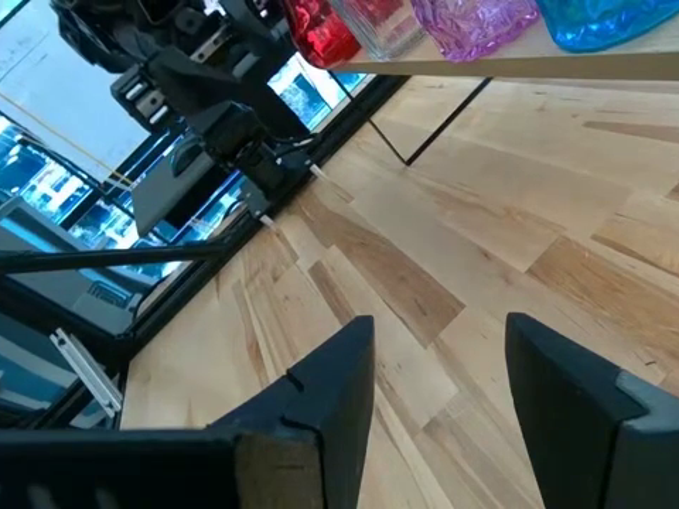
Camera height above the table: 233 millimetres.
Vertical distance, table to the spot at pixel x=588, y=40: 150 millimetres.
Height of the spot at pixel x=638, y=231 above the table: 0 millimetres.
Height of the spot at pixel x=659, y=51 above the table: 145 millimetres.
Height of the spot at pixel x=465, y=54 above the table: 148 millimetres.
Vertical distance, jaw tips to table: 157 millimetres.
